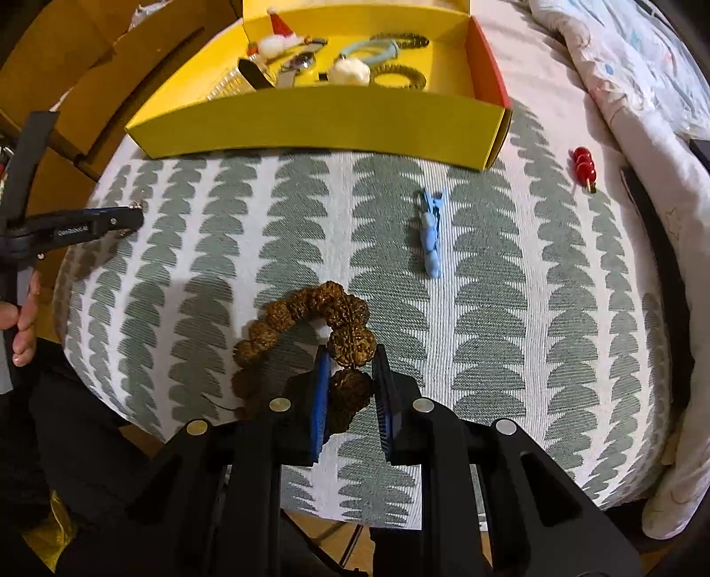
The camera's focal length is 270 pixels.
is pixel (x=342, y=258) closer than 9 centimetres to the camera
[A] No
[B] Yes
A
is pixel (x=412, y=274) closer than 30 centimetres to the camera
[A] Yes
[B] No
A
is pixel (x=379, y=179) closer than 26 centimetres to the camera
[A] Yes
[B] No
A
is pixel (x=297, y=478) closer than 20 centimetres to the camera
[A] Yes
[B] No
A
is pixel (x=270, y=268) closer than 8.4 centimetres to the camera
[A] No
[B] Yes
A
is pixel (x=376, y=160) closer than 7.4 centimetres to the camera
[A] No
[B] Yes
A
